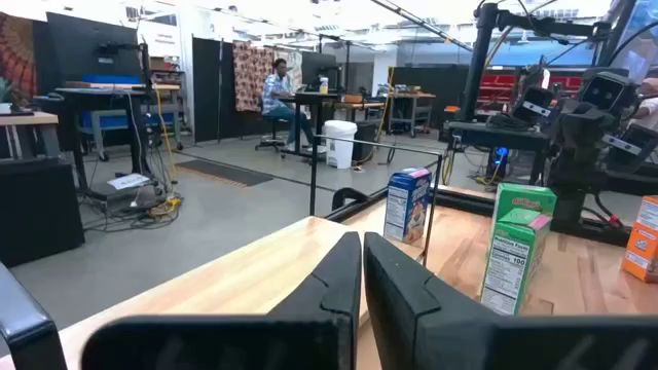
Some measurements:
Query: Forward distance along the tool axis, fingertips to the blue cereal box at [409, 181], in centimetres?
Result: Something like 40.7 cm.
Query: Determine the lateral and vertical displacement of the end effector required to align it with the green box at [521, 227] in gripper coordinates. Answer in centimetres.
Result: Move 18.9 cm right and 10.3 cm down.
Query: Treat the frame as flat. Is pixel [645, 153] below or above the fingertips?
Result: Pixel [645, 153] appears above the fingertips in the frame.
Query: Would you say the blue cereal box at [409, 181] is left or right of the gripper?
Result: Right, I think.
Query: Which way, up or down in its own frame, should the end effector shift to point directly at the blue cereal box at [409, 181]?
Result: Go down.
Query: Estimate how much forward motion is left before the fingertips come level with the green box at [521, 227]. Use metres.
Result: 0.218 m from the fingertips.
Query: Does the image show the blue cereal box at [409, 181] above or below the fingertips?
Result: The blue cereal box at [409, 181] appears above the fingertips in the image.
